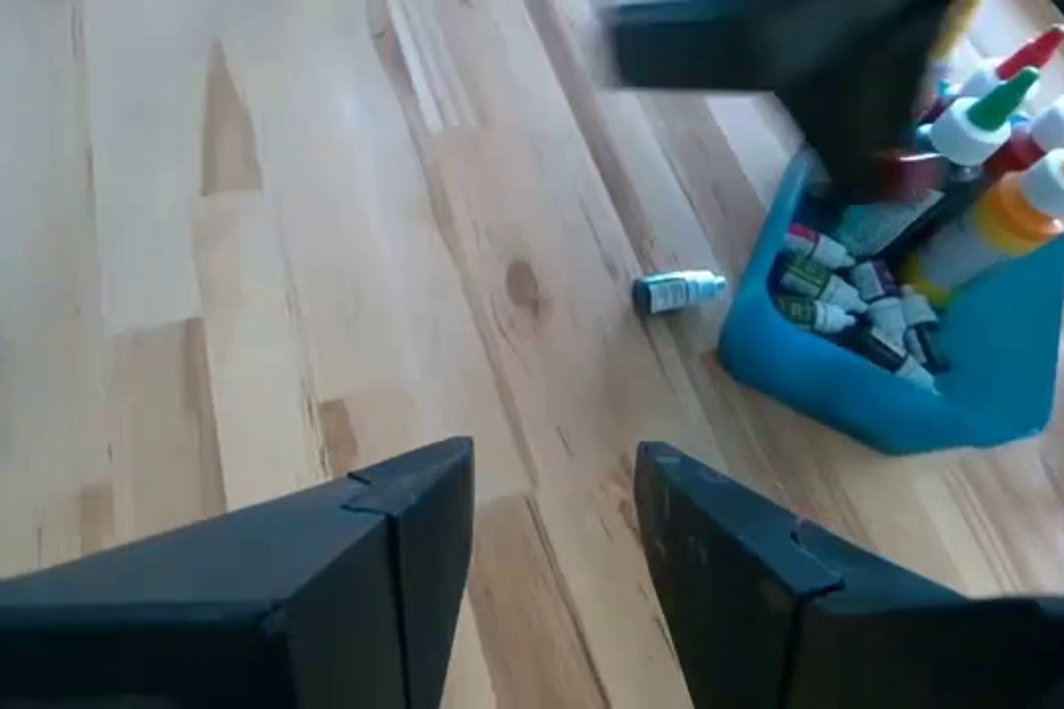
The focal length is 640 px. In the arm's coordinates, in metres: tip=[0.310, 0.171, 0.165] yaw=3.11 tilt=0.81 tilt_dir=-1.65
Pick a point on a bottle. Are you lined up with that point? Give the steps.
Bottle: pixel (1023, 209)
Spot straight below the gripper: (505, 580)
Error right in the picture ≈ 0.226 m
Error up in the picture ≈ 0.151 m
Picture right, in the arm's axes = (cos(yaw), sin(yaw)) = (cos(3.11), sin(3.11)) = (-1.000, 0.032)
Picture up, in the arm's axes = (-sin(yaw), cos(yaw)) = (-0.032, -1.000)
Move = error right · picture right + error up · picture up = 0.226 · (-1.000, 0.032) + 0.151 · (-0.032, -1.000) = (-0.231, -0.144) m
Goal = tip + move = (0.310, 0.171) + (-0.231, -0.144) = (0.079, 0.027) m
Distance to move = √((-0.231)² + (-0.144)²) = 0.272 m
Lined up (within 0.02 m)? 0.272 ≥ 0.02, so no
